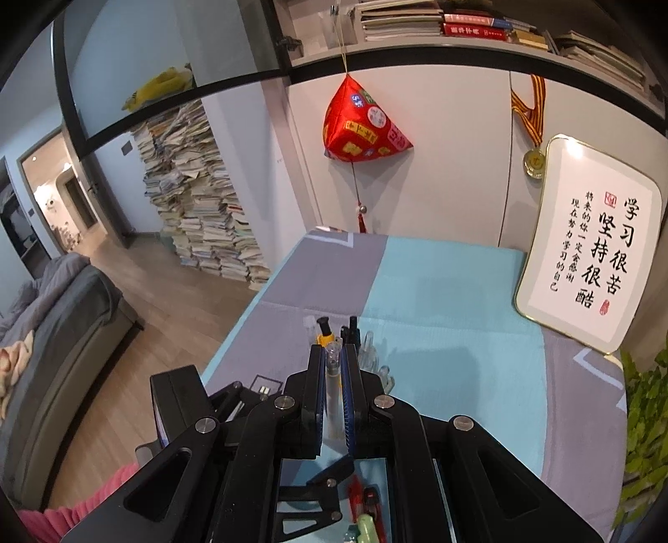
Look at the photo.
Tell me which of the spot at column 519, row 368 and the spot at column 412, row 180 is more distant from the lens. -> The spot at column 412, row 180.
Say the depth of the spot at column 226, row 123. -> Approximately 56.2 cm.
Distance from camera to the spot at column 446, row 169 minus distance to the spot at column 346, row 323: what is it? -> Approximately 16.4 cm.
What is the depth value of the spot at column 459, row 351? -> Approximately 27.1 cm.
